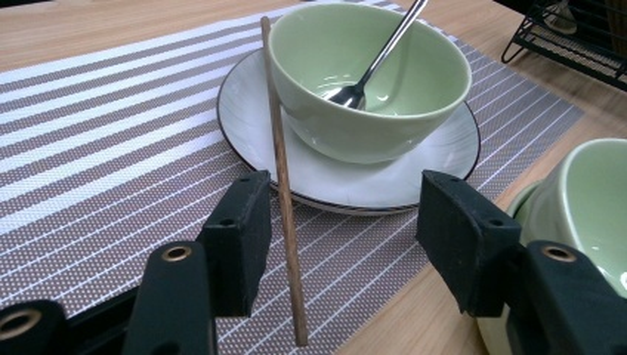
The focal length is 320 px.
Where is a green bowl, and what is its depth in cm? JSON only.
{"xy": [330, 36], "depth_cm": 22.8}
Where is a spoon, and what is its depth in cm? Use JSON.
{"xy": [346, 95], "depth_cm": 21.8}
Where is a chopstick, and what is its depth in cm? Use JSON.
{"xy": [275, 108], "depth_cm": 19.9}
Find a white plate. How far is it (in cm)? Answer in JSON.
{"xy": [345, 188], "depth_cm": 20.6}
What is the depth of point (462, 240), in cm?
7.9
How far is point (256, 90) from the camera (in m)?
0.243
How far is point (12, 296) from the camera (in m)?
0.151
